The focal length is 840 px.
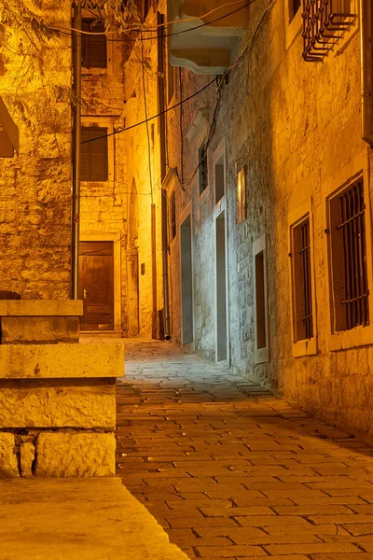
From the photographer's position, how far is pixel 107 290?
23.3 m

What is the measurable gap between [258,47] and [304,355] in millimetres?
4598

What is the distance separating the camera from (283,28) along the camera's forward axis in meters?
10.0

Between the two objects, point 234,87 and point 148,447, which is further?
point 234,87

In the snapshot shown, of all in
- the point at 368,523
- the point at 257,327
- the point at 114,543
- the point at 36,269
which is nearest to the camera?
the point at 114,543

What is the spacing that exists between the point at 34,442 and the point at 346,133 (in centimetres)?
433

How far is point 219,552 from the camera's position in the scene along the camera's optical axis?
3.57 metres

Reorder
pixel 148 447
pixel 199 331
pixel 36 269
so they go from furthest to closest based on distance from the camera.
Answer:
pixel 199 331
pixel 36 269
pixel 148 447

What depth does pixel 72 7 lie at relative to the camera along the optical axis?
8.92m

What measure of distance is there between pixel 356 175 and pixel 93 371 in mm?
3552

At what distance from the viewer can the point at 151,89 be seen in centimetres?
2070

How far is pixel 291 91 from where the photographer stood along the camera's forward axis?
31.6 ft

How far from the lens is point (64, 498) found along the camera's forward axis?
389 centimetres

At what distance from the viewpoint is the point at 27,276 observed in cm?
803

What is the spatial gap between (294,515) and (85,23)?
21.1 meters

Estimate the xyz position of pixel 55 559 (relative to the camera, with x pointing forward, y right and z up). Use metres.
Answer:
(2.65, -0.41, -0.88)

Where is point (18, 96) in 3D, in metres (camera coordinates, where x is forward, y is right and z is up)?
(8.14, -1.62, 1.77)

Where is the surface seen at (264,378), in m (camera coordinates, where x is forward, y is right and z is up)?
(10.89, 1.00, -1.27)

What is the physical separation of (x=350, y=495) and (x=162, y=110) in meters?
15.9

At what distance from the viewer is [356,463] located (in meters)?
6.04

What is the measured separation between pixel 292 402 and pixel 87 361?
16.6 ft

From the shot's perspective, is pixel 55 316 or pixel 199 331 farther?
pixel 199 331

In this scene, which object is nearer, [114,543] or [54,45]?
[114,543]
